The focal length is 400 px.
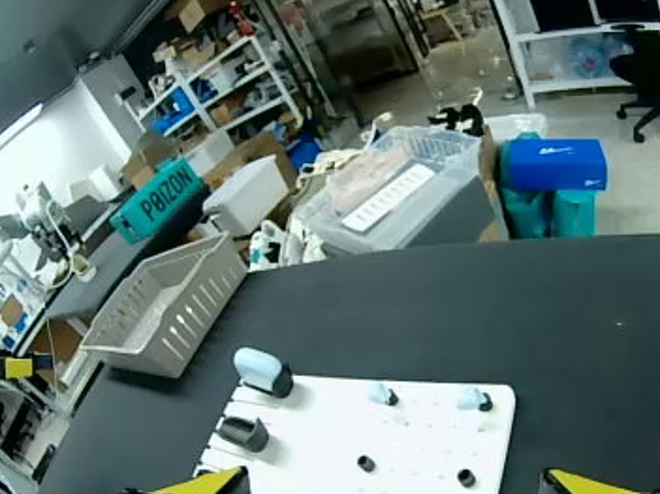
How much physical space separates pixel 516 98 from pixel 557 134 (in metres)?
0.916

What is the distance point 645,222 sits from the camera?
1.234 metres

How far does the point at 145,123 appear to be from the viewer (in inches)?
182.18

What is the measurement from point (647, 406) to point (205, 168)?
10.515ft

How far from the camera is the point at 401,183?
878mm

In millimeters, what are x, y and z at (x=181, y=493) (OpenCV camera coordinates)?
(-38, 56, 77)

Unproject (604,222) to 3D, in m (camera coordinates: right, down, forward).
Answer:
(1.111, -0.155, 1.358)

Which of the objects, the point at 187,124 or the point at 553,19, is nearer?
the point at 553,19

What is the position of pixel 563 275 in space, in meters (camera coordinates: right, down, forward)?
(0.216, 0.019, 0.325)

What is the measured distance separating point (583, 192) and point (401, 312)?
1.031 metres

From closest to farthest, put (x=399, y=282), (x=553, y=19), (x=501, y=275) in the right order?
(x=501, y=275) < (x=399, y=282) < (x=553, y=19)

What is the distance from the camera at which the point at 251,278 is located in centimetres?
64.0

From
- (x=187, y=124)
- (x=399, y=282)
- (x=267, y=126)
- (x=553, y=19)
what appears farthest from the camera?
(x=187, y=124)

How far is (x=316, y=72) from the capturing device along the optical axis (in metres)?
3.584

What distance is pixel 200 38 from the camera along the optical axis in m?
3.425

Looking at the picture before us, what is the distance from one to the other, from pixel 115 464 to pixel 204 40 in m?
3.910

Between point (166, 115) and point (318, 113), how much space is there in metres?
2.085

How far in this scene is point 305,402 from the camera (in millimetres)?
351

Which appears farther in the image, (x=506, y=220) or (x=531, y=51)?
(x=531, y=51)

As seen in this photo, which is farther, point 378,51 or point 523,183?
point 378,51

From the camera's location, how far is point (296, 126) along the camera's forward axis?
11.832 ft

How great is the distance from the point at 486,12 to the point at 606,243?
5481mm

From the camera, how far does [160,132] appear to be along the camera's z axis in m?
4.376
